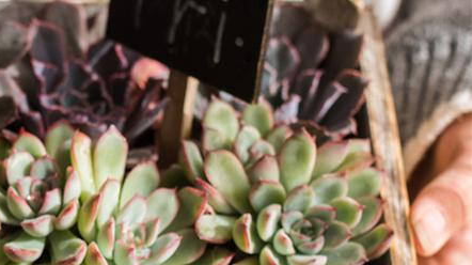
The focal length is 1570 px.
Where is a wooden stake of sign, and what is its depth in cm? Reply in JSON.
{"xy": [176, 117], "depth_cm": 63.1}
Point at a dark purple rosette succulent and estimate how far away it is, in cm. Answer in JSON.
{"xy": [72, 75], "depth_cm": 65.9}
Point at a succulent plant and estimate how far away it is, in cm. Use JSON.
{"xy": [108, 240], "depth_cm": 58.4}
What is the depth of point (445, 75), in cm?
71.0
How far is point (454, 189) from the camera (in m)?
0.645
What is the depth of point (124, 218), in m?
0.597
